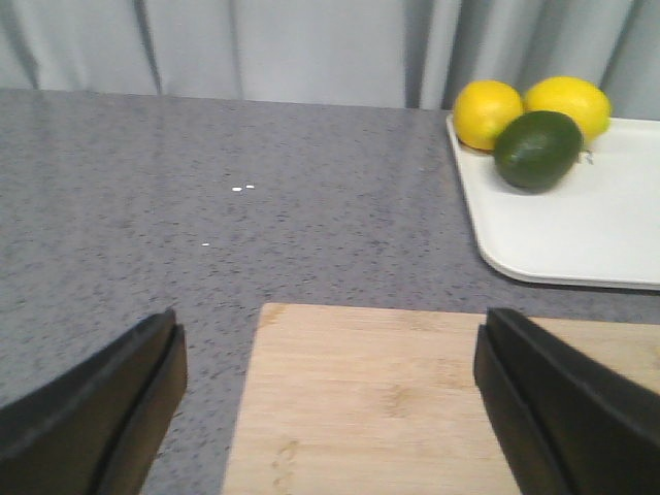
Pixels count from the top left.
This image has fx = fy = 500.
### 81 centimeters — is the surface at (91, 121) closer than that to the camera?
yes

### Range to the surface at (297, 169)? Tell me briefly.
The depth is 47.0 centimeters.

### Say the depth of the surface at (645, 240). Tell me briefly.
Roughly 40.3 centimeters.

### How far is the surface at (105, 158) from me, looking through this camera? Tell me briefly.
The surface at (105, 158) sits about 46.6 centimeters away.

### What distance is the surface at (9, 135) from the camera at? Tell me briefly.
It's 48.8 centimeters away.

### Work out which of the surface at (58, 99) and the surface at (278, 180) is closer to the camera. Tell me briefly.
The surface at (278, 180).

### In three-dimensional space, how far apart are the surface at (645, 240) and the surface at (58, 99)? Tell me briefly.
Roughly 58.5 centimeters in a straight line.

